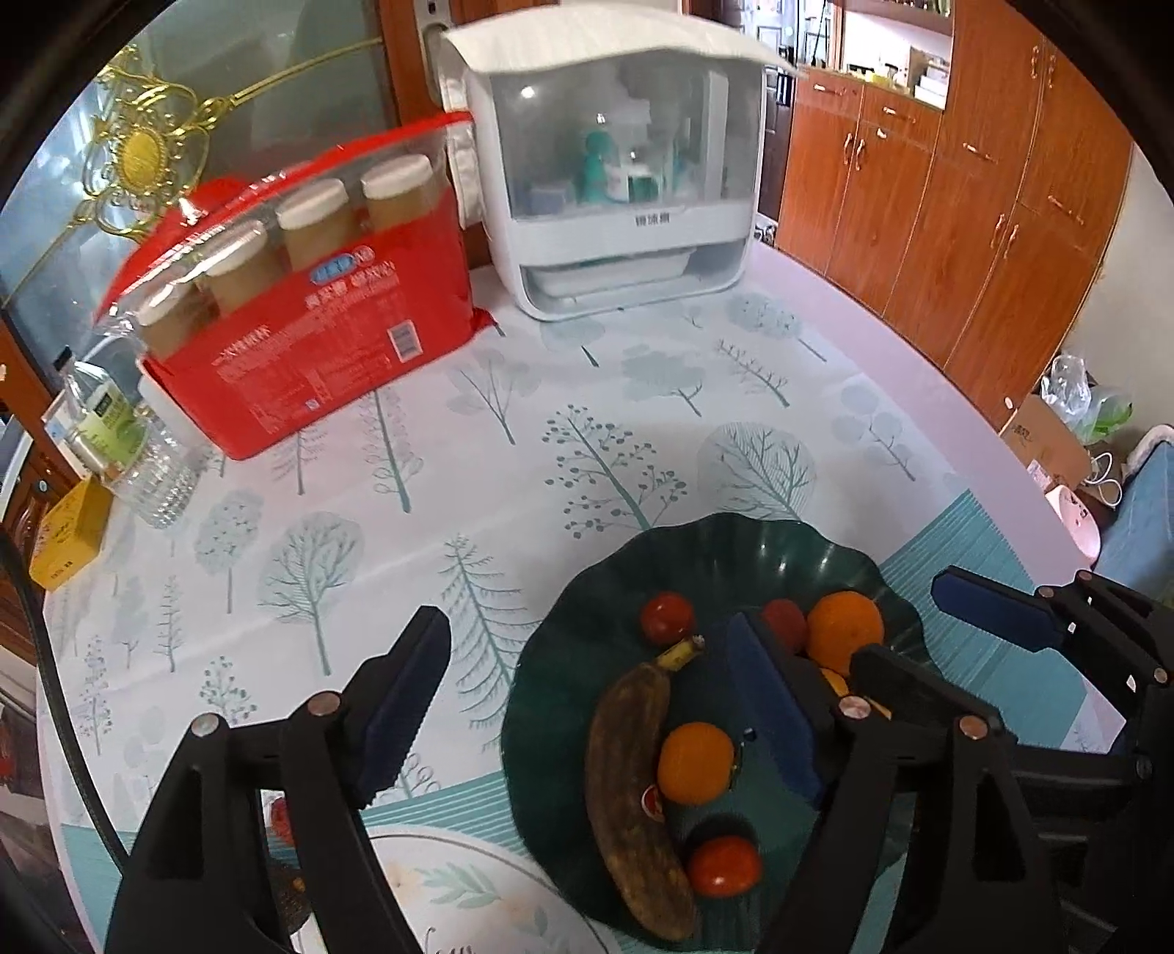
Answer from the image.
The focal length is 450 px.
toward the small red fruit at x=666, y=617, the camera-relative depth direction for the browned banana: farther
In distance from the camera, the green plate at x=727, y=561 compared with the browned banana is farther.
